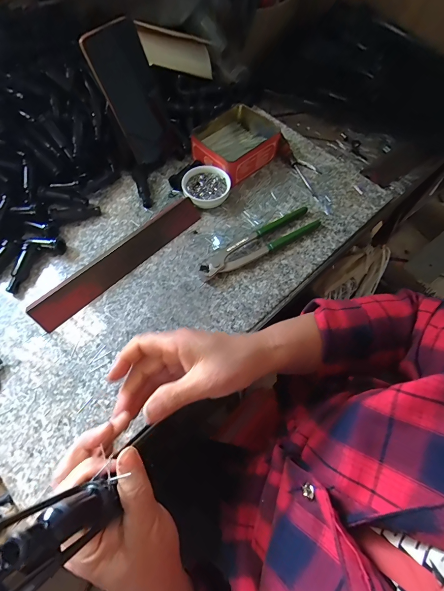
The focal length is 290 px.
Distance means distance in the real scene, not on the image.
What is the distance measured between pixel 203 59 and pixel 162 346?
25.05 inches

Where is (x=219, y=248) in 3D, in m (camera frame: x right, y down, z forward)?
(-0.003, -0.069, 0.423)

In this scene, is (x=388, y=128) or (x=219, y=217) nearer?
(x=219, y=217)

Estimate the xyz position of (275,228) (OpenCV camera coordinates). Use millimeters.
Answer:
(82, -103, 444)

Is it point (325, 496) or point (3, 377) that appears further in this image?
point (3, 377)

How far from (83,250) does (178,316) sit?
17.5cm

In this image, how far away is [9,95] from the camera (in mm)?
416

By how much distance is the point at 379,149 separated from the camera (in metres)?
0.573

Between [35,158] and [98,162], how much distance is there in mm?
87

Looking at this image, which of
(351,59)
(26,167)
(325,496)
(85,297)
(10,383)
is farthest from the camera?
(351,59)

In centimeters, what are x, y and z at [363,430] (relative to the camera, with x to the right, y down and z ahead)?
(11.2, 10.7, 22.9)

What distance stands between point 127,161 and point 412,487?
20.86 inches

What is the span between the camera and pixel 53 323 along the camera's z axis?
0.361 m

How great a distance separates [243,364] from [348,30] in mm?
670

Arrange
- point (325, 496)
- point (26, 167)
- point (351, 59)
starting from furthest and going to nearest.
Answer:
point (351, 59) → point (26, 167) → point (325, 496)

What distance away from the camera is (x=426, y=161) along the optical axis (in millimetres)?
577

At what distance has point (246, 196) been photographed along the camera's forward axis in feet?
1.543

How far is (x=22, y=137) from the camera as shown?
43.0 centimetres

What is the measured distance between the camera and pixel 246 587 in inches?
13.61

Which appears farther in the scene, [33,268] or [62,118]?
[62,118]

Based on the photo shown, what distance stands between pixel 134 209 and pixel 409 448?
1.441ft

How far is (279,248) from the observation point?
0.428 m

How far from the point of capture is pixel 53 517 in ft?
0.480
